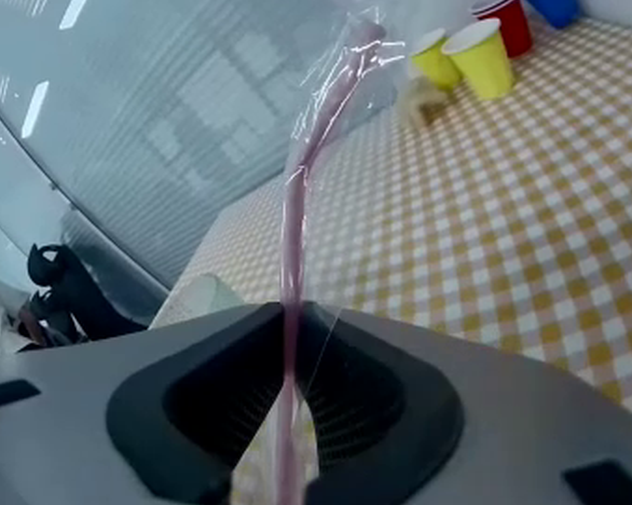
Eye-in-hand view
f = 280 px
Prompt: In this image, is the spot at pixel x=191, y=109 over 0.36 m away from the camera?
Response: yes

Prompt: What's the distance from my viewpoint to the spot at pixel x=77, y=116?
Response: 56.0 cm

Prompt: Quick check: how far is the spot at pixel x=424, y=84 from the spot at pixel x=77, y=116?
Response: 86.1 cm

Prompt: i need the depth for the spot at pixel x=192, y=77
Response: 47.0 cm

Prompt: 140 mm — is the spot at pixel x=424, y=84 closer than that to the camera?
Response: no

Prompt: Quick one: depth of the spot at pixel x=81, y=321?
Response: 114.1 cm

